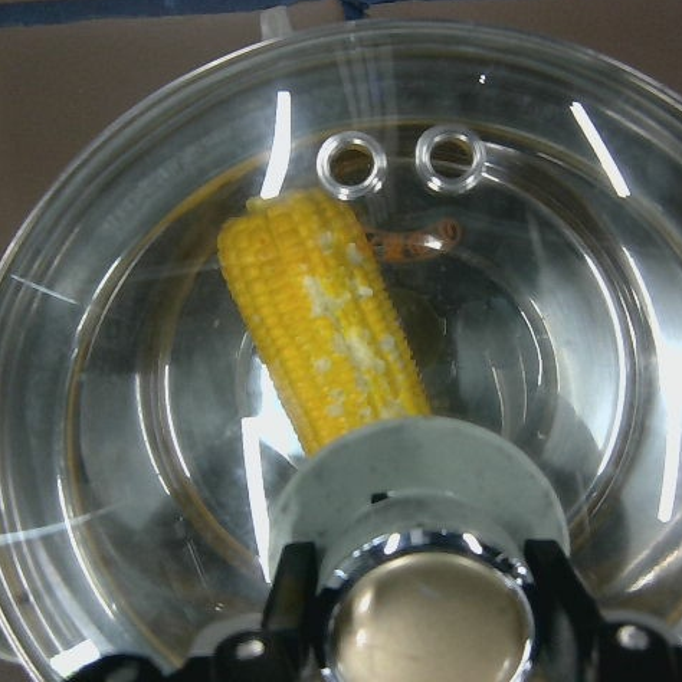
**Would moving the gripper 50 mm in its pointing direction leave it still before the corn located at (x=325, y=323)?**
Yes

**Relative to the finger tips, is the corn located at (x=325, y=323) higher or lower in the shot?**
Higher

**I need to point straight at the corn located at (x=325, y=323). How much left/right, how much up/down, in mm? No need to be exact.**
27 left, 55 up

